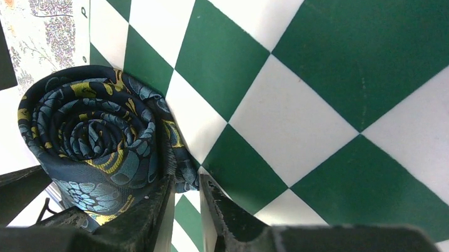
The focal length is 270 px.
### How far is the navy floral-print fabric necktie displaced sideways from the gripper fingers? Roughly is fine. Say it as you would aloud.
left by five centimetres

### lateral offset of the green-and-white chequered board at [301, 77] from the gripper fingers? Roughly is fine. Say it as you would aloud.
right by four centimetres

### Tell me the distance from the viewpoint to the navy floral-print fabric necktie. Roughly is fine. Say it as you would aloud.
fifteen centimetres

